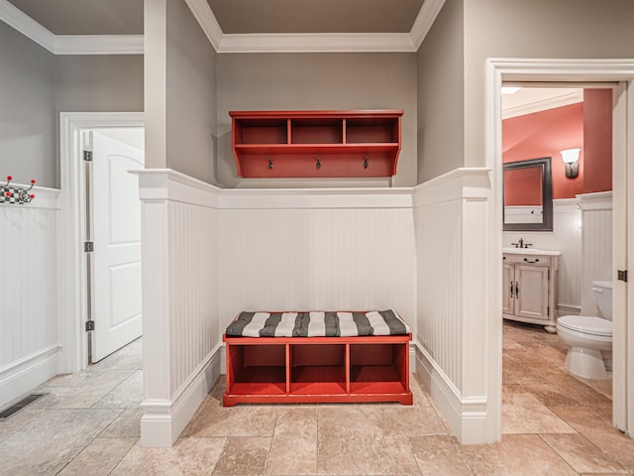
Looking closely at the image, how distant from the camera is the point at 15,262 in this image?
2.28 meters

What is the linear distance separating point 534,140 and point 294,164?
3.25 metres

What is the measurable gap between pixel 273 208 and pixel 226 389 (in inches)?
51.9

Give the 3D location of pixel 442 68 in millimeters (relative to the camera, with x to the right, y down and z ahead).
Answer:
(787, -1061, 2057)

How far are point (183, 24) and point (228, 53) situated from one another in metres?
0.64

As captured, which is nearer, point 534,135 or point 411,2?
point 411,2

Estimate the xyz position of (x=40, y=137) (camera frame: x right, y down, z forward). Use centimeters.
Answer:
(-207, -75, 245)

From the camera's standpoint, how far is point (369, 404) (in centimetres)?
213

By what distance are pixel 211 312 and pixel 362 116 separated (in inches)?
71.3

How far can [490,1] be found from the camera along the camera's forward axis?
5.76ft

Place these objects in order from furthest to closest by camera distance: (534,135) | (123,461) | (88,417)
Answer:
(534,135), (88,417), (123,461)

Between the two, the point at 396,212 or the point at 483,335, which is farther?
the point at 396,212

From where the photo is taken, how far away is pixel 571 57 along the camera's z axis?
176cm

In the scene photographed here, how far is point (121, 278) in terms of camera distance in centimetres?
312

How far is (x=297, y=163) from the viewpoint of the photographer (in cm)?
260

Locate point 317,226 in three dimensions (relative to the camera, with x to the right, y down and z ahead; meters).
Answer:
(0.00, -0.09, 2.58)

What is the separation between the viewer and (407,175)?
2.60m

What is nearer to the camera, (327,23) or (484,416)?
(484,416)

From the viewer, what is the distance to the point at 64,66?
8.40 feet

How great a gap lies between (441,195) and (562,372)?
183 centimetres

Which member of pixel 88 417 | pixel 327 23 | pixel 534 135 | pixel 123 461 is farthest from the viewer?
pixel 534 135

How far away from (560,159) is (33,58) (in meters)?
5.16

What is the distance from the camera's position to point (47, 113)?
2502 millimetres
